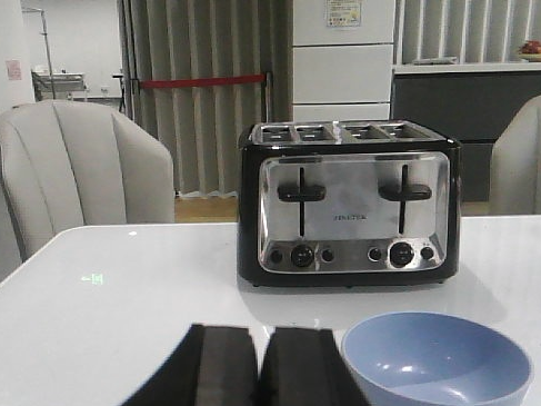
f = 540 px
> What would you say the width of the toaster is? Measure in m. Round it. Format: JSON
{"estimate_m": 0.25}
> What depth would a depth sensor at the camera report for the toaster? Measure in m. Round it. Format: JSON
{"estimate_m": 0.63}
